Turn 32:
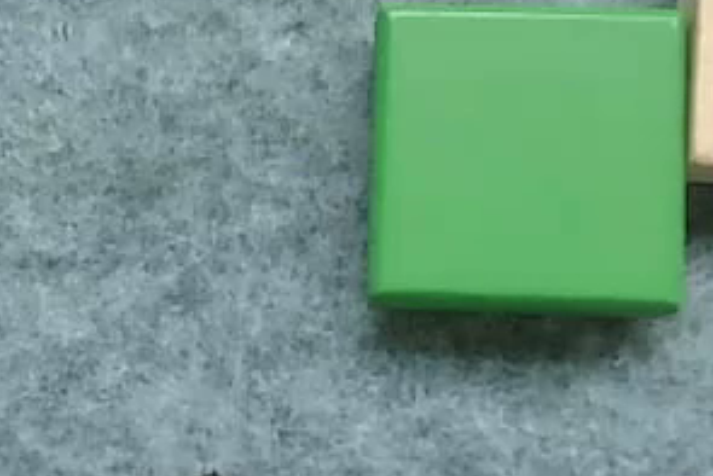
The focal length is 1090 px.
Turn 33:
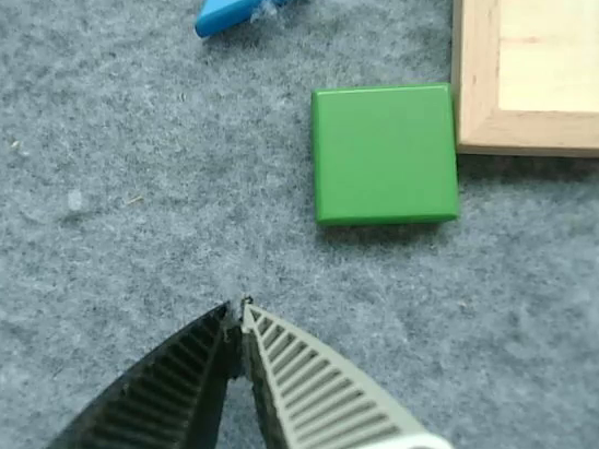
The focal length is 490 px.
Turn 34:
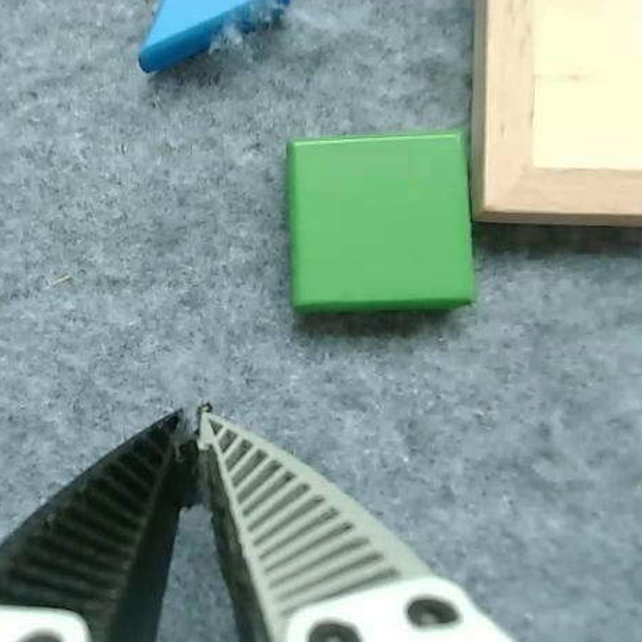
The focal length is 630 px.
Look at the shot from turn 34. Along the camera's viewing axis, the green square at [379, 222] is 0.124 metres out.
